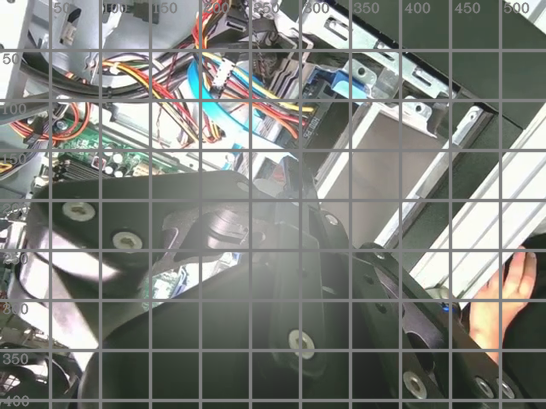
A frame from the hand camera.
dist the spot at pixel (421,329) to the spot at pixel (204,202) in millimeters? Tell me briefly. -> 75 mm or so.
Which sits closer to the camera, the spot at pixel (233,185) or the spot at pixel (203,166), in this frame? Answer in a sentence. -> Pretty sure it's the spot at pixel (233,185).
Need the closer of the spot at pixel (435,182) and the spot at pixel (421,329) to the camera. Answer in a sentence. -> The spot at pixel (421,329) is closer to the camera.
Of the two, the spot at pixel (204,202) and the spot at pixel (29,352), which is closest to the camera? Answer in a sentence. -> The closer one is the spot at pixel (204,202).
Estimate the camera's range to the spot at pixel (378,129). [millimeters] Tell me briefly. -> Somewhere near 287 mm.
